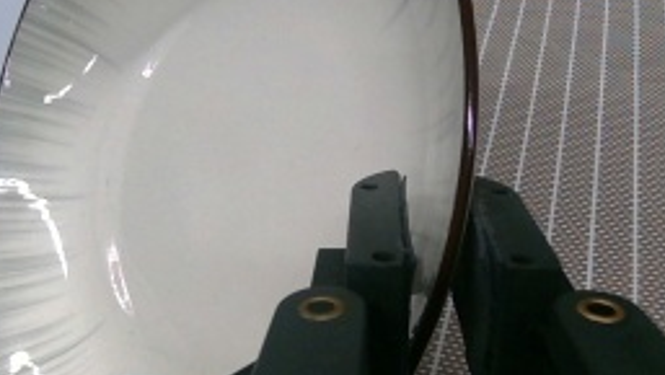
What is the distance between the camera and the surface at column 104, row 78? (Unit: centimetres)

I'd estimate 19.3 centimeters.

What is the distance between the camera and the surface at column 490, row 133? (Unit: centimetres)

I'd estimate 20.9 centimeters.

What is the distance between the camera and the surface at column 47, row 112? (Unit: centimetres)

I'd estimate 19.4 centimeters.

